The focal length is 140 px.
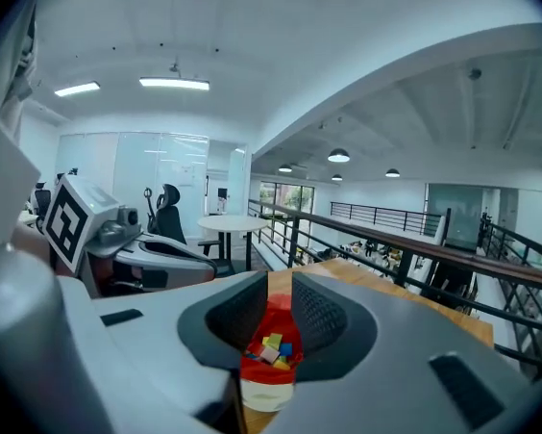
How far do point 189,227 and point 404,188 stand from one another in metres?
7.813

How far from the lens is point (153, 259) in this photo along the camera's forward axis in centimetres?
12.1

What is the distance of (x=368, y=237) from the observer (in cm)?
89.8

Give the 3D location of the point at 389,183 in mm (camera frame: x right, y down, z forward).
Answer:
(5333, -1429, 5217)

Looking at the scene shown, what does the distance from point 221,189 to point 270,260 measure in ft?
13.571

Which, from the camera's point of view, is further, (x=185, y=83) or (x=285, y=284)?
(x=185, y=83)

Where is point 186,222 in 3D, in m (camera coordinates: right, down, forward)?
(-1.998, 0.162, 3.230)

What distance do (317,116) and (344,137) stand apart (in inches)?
161.30

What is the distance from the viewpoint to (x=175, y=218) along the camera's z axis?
118.9 centimetres

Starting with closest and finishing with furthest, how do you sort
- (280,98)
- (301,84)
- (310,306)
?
1. (310,306)
2. (301,84)
3. (280,98)

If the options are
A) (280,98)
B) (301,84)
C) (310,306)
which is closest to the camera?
(310,306)

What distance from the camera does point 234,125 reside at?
313.8 cm

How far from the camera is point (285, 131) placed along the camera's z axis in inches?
79.23

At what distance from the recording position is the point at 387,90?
1.895 m

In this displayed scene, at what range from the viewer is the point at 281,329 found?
268 millimetres

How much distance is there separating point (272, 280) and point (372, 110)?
455.5 cm

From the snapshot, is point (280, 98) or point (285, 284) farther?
point (280, 98)

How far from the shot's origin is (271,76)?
217.0 cm

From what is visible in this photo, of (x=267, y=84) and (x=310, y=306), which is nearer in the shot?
(x=310, y=306)

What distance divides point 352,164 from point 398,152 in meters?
2.287

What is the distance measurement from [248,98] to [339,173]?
5.709m

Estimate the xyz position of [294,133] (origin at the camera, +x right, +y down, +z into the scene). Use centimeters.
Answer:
(35.8, -130.9, 203.0)

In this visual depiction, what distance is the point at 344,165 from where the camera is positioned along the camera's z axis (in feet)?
21.661
